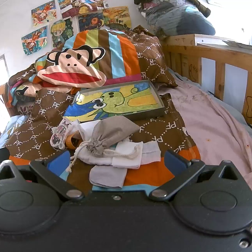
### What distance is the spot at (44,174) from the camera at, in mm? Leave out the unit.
68

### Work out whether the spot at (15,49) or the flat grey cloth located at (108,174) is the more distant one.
spot at (15,49)

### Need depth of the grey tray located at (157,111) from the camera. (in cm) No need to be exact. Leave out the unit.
47

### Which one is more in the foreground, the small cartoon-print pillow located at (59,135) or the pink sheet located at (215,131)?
pink sheet

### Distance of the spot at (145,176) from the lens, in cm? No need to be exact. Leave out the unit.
27

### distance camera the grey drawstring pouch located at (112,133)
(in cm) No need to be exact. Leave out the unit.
34

